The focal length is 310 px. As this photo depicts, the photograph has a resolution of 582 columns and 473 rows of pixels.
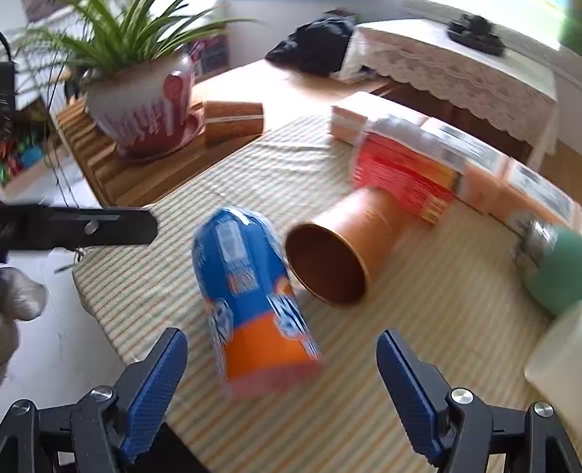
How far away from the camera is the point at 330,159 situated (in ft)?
1.187

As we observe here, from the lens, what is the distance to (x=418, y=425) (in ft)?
0.234

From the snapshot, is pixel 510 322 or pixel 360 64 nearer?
pixel 510 322

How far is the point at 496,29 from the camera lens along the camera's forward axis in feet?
3.169

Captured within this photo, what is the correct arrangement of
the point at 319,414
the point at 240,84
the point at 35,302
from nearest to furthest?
the point at 35,302 < the point at 319,414 < the point at 240,84

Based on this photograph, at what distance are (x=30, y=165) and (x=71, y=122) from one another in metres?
1.821

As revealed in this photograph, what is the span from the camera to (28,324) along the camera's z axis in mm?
965

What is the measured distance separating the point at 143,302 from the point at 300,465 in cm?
18.4

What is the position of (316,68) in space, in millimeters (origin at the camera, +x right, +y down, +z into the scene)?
(129, -806, 1321)

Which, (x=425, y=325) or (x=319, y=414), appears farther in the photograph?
(x=425, y=325)

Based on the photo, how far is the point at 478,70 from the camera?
70.3 centimetres

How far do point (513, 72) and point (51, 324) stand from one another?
1954 millimetres

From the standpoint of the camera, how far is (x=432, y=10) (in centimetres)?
113.5

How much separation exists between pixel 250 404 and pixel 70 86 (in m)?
2.040

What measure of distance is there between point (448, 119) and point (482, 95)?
1.429ft

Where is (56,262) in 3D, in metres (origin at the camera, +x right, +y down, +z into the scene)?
(-1.146, 0.115, 1.186)

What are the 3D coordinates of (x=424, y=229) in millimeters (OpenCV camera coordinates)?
(133, -8, 288)

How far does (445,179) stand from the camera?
0.237 m

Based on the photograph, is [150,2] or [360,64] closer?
[150,2]

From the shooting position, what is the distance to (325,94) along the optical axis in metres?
1.178

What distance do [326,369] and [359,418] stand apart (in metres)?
0.044

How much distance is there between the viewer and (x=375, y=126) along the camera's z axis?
259 millimetres

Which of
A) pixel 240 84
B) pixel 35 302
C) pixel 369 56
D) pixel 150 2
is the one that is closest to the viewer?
pixel 35 302
